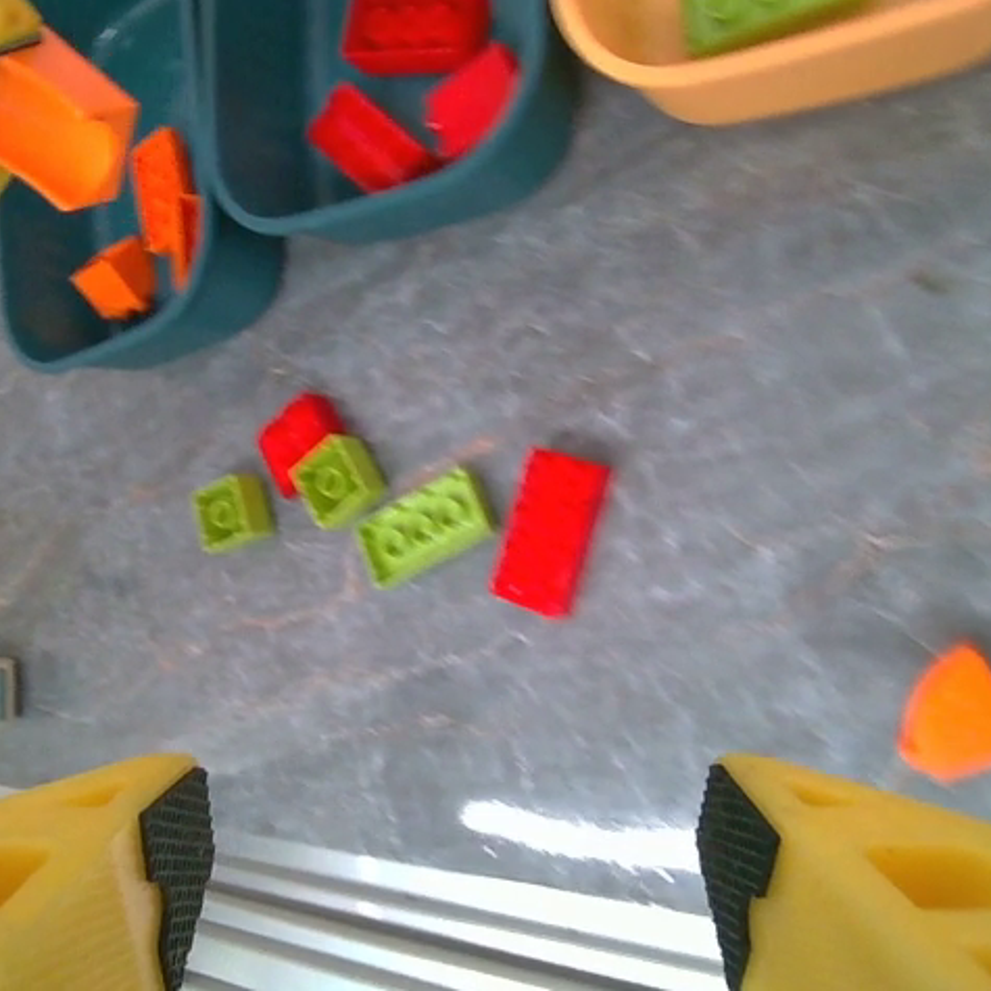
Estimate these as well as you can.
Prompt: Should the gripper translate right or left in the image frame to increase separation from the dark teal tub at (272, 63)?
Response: right

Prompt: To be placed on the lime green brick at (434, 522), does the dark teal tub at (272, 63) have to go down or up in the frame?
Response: down

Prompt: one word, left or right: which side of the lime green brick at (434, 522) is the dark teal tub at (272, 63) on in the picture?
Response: left

